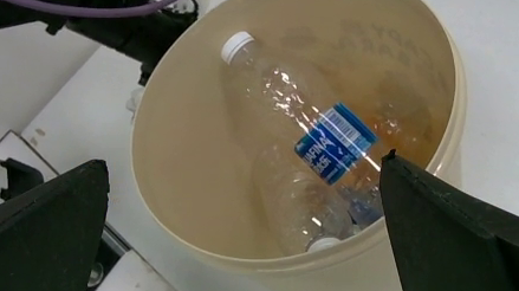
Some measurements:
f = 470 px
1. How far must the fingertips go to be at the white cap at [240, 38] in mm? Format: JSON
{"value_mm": 266}
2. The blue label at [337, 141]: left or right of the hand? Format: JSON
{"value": "right"}
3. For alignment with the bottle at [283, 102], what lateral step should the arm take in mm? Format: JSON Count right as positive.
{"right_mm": 25}
